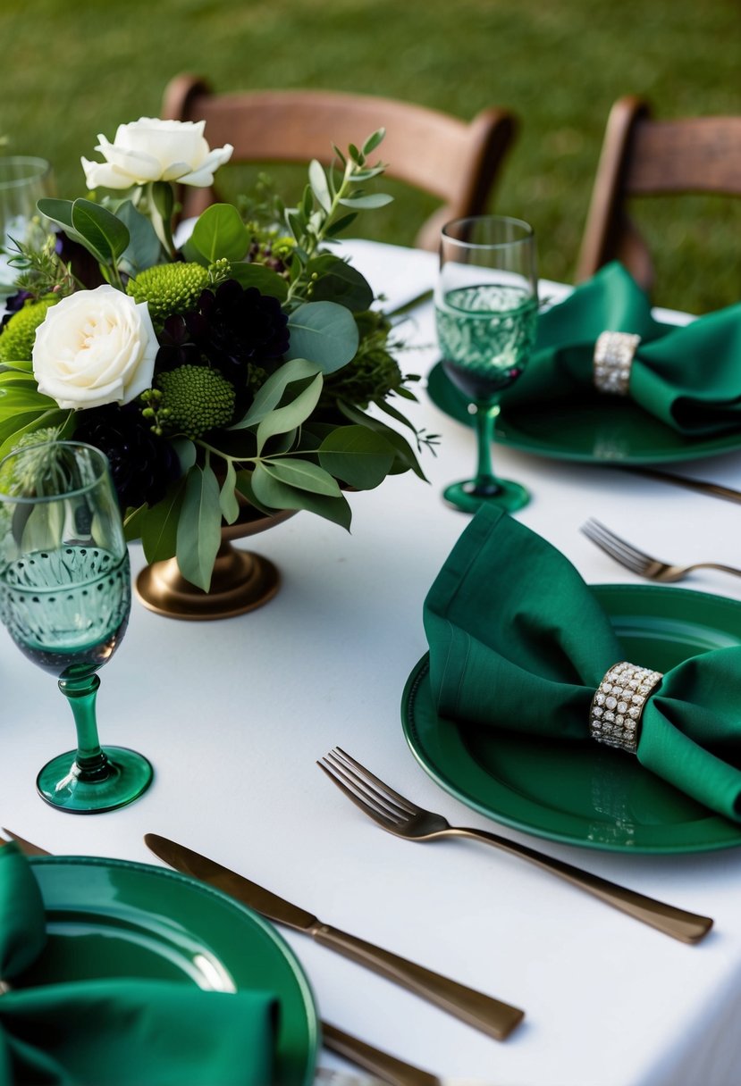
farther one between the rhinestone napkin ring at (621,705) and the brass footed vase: The brass footed vase.
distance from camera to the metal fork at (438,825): 885 millimetres.
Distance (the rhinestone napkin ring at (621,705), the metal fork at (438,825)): 108 millimetres.
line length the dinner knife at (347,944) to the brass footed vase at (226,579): 312 millimetres.
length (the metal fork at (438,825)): 195 millimetres.
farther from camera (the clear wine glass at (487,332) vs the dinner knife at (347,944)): The clear wine glass.
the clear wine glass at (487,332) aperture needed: 57 millimetres.
